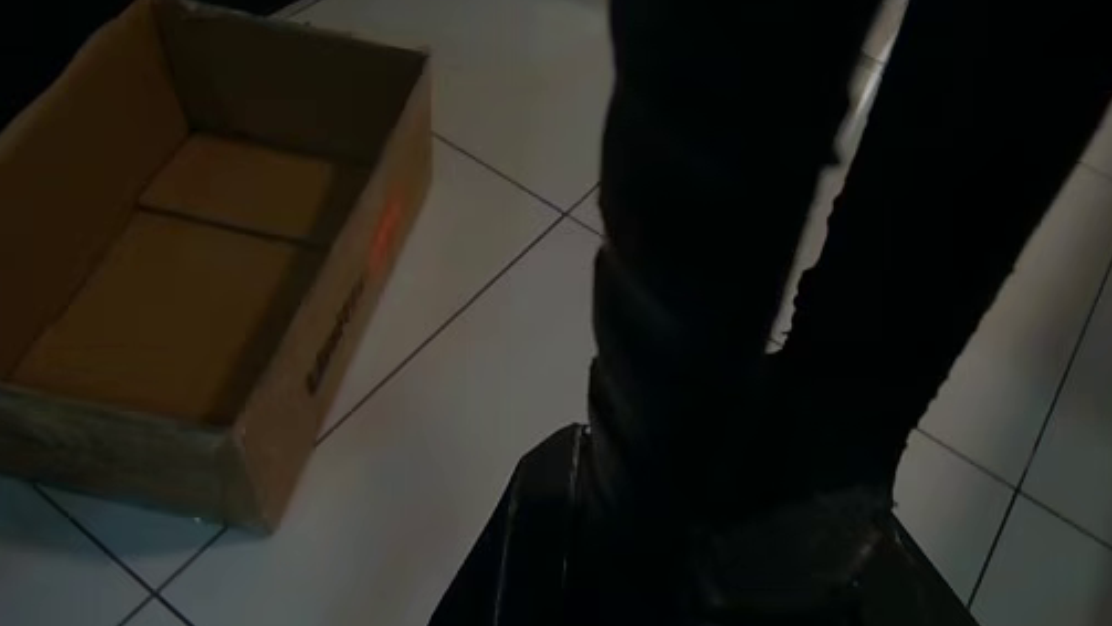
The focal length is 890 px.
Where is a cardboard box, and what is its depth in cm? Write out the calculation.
Position in the image: (135, 304)
Edges: (98, 495), (207, 7)
Size in pixels = √((207 - 98)² + (495 - 7)²) = 500 px
True size ≈ 47.0 cm
Depth = focal length × true size / size in pixels = 890 × 47.0 / 500 = 83.7 cm
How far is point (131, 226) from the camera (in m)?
0.909
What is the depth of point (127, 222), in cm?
91.0
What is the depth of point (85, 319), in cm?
84.0
